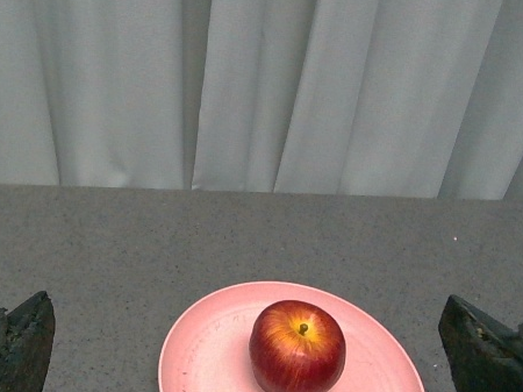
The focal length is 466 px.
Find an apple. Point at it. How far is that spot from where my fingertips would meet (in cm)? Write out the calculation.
Where the fingertips would meet: at (247, 309), depth ≈ 10.2 cm
Apple: at (296, 352), depth ≈ 35.8 cm
Forward = object depth − fingertip depth = 35.8 − 10.2 = 25.6 cm
Right of the fingertips ≈ 6.4 cm
Down from the fingertips ≈ 8.1 cm
Total distance = √(forward² + right² + down²) = √(25.6² + 6.4² + 8.1²) = 27.6 cm
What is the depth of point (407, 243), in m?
0.62
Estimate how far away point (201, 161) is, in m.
0.67
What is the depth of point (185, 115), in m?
0.65
